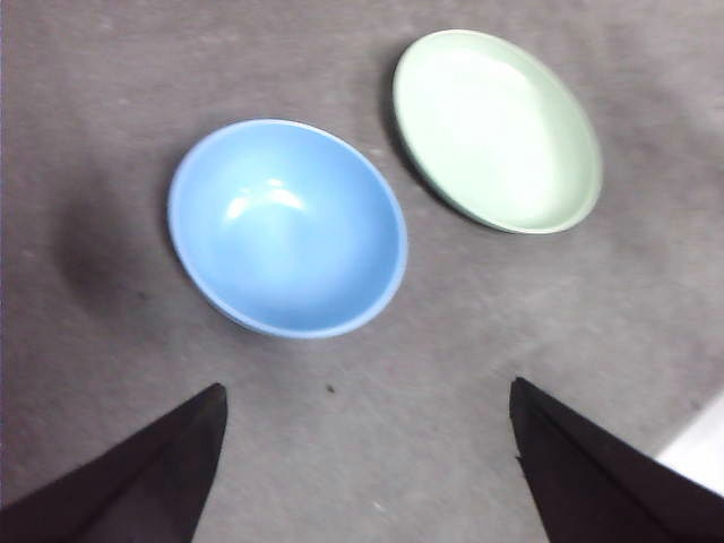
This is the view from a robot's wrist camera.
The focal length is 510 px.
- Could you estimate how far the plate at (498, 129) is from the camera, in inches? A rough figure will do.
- 18 inches
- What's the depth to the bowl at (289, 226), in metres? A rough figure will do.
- 0.34 metres
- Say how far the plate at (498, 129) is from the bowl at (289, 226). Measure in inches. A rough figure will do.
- 9 inches
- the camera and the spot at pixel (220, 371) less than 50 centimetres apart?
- Yes
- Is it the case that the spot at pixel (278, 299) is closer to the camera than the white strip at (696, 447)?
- Yes
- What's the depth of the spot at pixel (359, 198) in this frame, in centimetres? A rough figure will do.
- 34 centimetres
